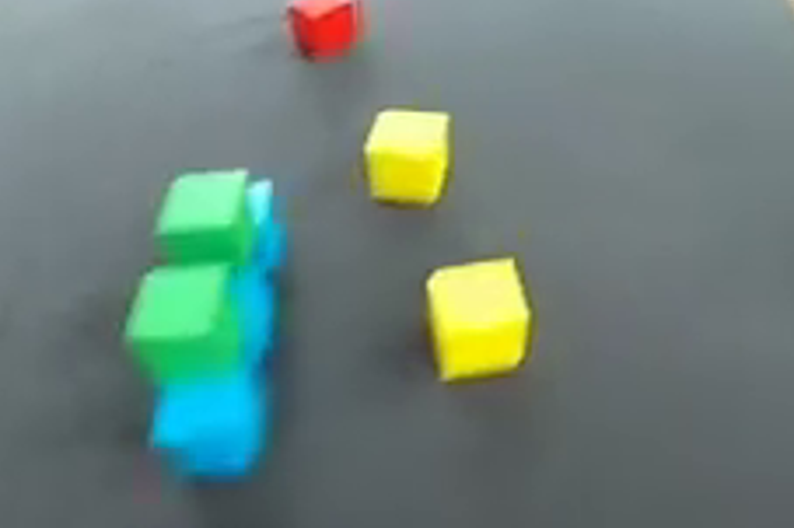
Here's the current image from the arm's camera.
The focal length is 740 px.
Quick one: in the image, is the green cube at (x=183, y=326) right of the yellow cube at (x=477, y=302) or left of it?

left

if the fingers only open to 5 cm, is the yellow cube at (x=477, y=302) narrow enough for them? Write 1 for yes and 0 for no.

1

